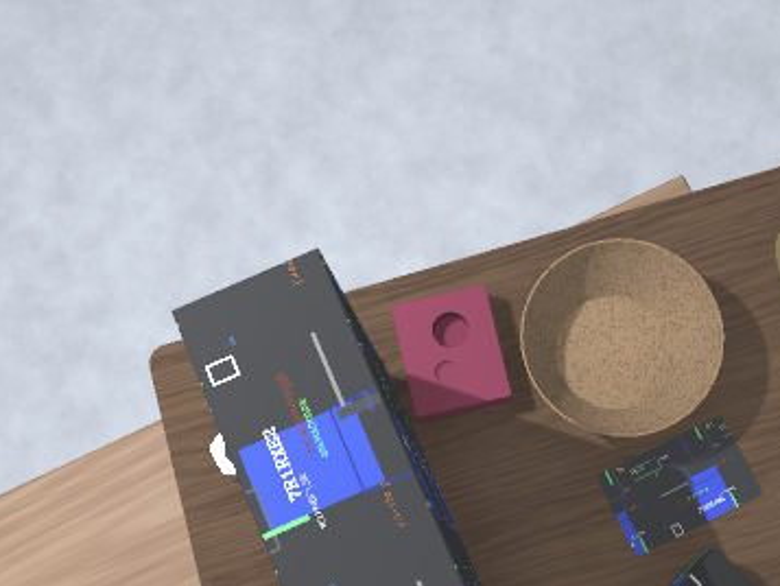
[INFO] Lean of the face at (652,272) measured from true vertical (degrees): 27
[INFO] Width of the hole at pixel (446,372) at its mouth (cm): 1.4
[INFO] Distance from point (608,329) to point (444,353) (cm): 10.4
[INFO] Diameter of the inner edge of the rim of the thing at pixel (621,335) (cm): 11.4
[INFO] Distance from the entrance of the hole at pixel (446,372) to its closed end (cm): 0.3
